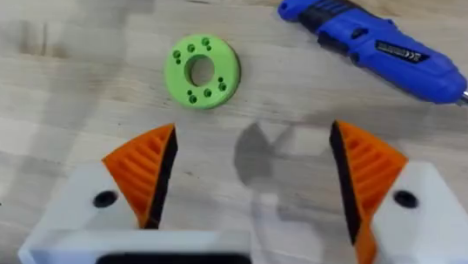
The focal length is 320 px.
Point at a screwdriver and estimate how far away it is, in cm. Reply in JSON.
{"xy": [372, 43], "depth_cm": 32.0}
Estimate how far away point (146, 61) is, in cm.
40.8
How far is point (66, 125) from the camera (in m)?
0.42
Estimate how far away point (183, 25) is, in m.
0.40
